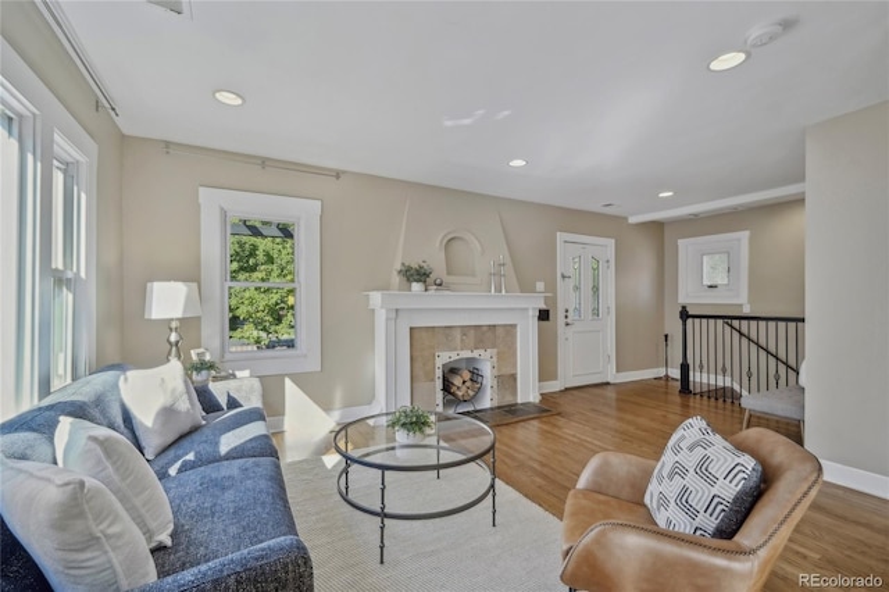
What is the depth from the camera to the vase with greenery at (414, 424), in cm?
242.4
